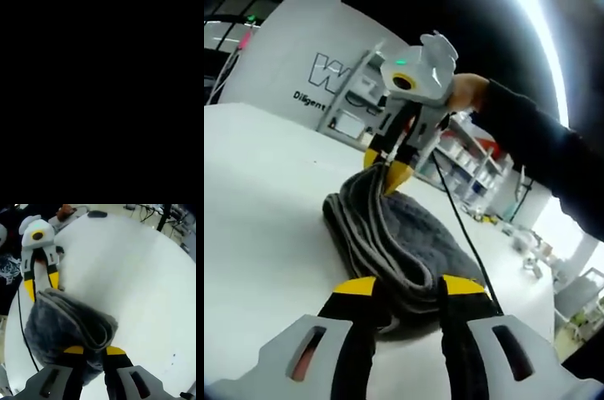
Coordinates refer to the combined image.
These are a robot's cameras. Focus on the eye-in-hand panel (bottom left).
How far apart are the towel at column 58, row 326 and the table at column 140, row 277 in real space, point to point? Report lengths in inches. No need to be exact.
~8 in.
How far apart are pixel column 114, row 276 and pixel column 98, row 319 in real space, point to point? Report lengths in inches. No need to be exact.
~4 in.
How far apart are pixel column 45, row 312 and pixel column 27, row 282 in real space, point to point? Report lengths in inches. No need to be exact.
~3 in.
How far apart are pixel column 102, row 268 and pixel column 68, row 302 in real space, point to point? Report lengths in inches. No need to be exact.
~5 in.
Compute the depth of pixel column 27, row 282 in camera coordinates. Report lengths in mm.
~130 mm.
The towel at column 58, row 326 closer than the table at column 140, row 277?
Yep.
